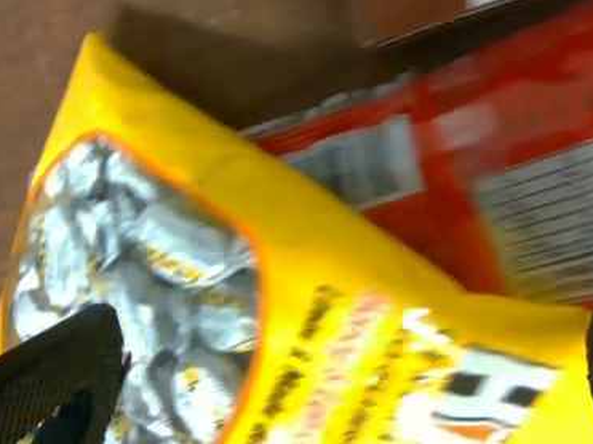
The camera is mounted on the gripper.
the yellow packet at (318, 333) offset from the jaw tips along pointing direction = 0.3 inches
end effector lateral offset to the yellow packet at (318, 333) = left 0.2 inches
